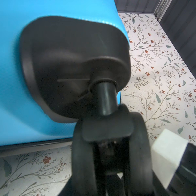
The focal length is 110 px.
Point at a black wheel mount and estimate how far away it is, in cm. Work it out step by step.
Location: (66, 68)
Edge pixels: (23, 73), (130, 62)
Apparent size = sqrt((130 - 23)^2 + (73 - 62)^2) = 108 px
True size: about 6.3 cm
Distance = focal length * true size / apparent size = 110 * 6.3 / 108 = 6.4 cm
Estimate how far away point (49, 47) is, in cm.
6.0
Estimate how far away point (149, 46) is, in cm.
45.7
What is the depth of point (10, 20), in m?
0.06
